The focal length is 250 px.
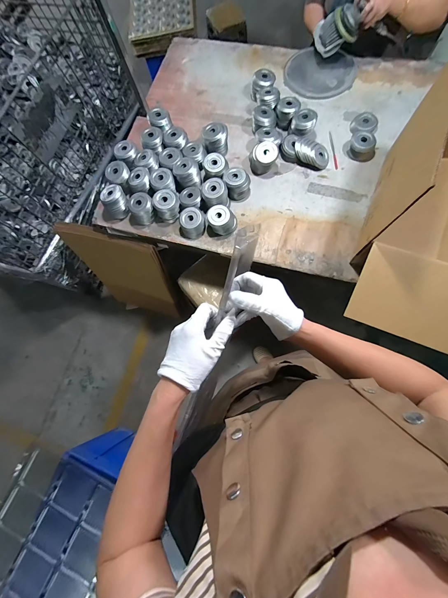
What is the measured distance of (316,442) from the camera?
0.224 meters

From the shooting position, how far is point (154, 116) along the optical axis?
1.022 meters

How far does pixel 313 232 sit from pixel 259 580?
88.2 cm

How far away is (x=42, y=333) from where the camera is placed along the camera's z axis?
5.808 ft

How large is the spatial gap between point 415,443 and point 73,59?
203.0 centimetres

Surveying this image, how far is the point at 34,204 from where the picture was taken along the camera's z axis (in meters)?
1.219

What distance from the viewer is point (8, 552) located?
67.9cm

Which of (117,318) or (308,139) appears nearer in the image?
(308,139)

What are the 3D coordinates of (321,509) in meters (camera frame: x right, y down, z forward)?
(0.071, 0.152, 0.177)

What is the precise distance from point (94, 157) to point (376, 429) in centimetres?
168.9

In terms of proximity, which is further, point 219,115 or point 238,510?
point 219,115

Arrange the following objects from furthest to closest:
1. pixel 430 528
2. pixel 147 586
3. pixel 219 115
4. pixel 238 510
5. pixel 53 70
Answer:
pixel 53 70
pixel 219 115
pixel 147 586
pixel 238 510
pixel 430 528

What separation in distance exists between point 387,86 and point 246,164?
798 mm

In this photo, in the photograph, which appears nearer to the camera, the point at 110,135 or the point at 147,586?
the point at 147,586

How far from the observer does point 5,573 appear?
0.658m

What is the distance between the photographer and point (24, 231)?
1.169m

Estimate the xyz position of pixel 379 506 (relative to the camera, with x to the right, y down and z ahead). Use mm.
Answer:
(102, 136, 161)

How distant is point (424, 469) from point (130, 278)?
4.556ft

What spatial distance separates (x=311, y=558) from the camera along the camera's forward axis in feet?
0.506

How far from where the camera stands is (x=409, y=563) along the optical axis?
0.146 meters

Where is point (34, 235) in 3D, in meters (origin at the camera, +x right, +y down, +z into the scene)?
(-0.904, -0.303, 1.168)

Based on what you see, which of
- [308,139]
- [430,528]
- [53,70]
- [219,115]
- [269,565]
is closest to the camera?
[430,528]

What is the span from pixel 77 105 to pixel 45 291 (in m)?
1.194
